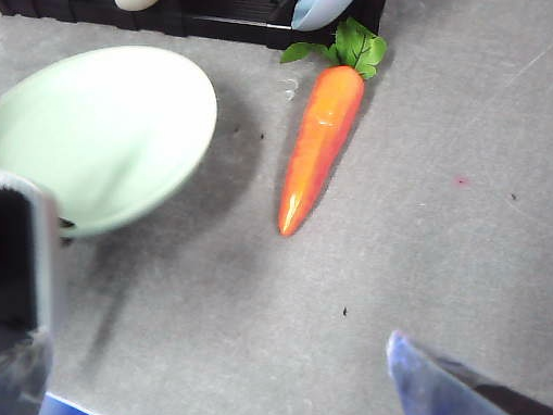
lateral offset of the green plate at x=109, y=127 from the gripper fingers (centimeters)? Format: JSON Use signs: + is right.
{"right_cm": -9.4}
camera to the green plate at x=109, y=127 distance pls
(Unit: centimeters) Format: JSON
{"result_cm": 40.2}
how far left or right do the fingers have to go to be in line with the carrot at x=360, y=50
(Unit: centimeters) Format: JSON Positive means right.
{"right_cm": 10.9}
How far does the TCP still need to travel forward to reach the level of the carrot at x=360, y=50 (centimeters)? Format: JSON
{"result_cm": 30.7}
